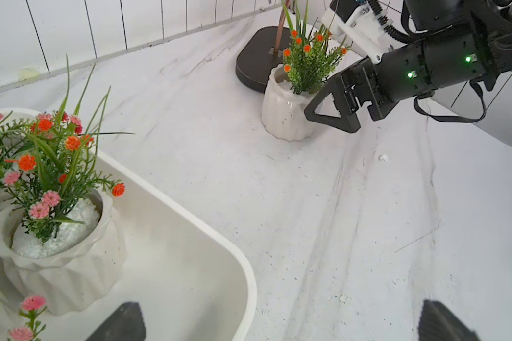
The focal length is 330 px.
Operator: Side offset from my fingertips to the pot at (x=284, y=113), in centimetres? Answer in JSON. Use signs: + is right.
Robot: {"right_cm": 1.5}
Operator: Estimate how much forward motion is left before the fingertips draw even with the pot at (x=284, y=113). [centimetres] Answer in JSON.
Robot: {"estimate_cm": 37.4}
